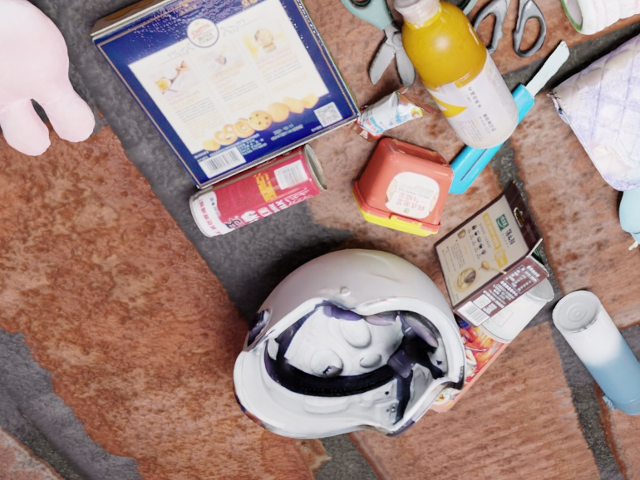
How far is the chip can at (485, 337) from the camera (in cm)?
94.4
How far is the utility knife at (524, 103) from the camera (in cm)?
80.6
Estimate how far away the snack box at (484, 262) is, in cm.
84.2
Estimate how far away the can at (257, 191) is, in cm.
78.7
